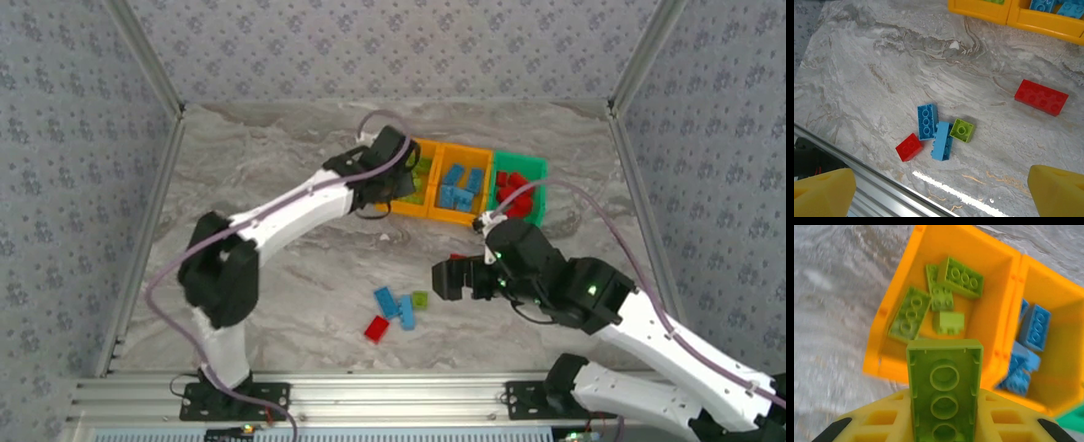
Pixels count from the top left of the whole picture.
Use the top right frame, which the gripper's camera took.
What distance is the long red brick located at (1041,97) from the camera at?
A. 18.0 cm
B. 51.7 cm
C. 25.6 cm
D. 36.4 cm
C
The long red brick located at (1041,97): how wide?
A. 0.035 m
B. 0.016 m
A
